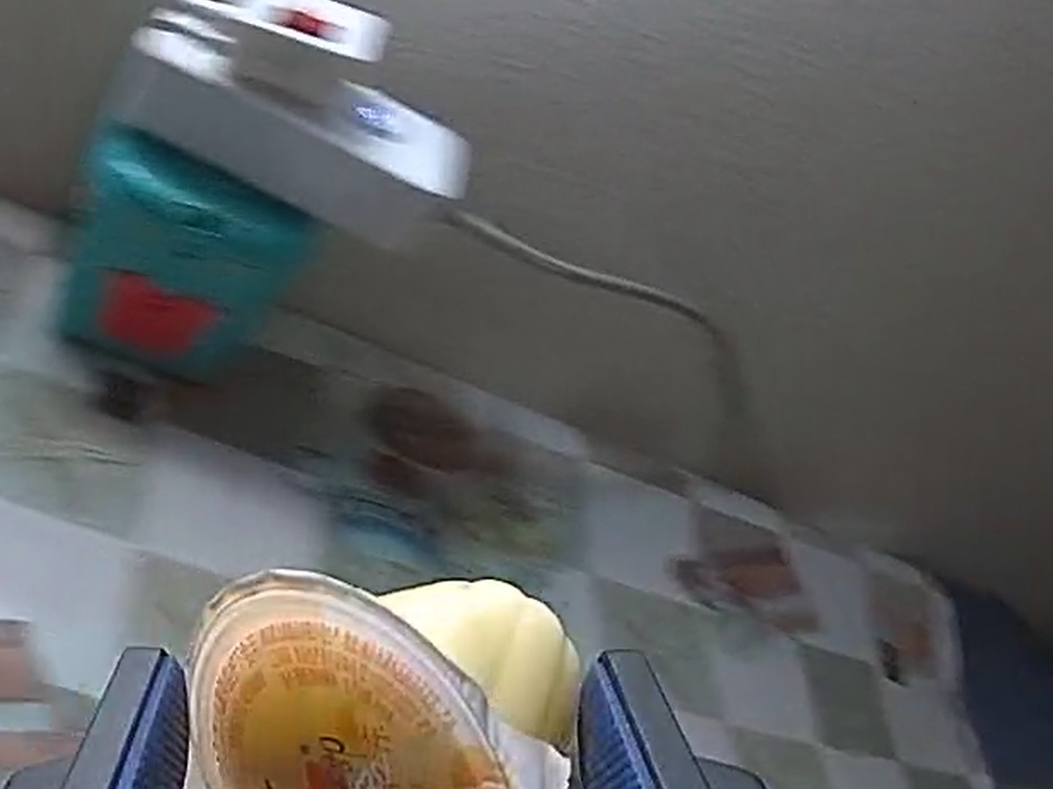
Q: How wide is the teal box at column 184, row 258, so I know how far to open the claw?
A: Approximately 7.4 cm
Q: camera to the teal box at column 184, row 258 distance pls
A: Approximately 34.9 cm
